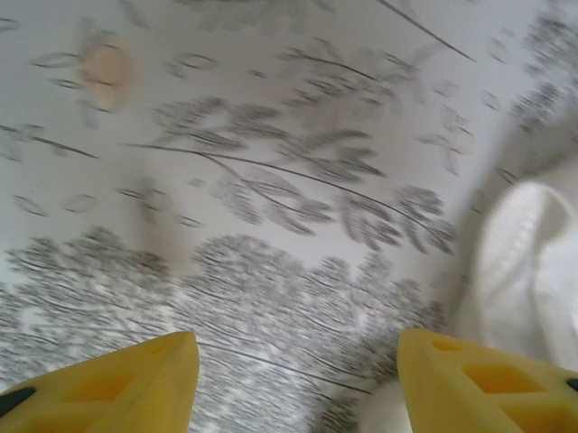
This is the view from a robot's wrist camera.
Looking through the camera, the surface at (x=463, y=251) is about 13.0 cm away.
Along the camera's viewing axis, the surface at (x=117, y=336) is 11.1 cm out.
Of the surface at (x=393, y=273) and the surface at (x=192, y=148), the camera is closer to the surface at (x=192, y=148).
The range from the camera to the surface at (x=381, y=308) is 12.9 cm.
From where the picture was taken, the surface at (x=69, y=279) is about 10.2 cm away.
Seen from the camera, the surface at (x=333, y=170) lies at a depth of 11.1 cm.
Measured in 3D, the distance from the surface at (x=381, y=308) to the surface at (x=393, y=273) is 1.4 cm.
